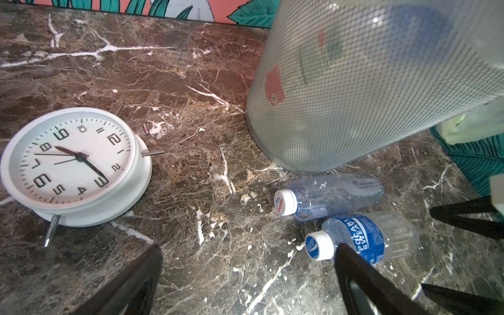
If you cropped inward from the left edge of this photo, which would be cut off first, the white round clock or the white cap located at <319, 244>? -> The white round clock.
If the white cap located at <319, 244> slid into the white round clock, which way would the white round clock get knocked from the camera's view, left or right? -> Left.
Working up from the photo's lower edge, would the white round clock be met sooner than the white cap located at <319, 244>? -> No.
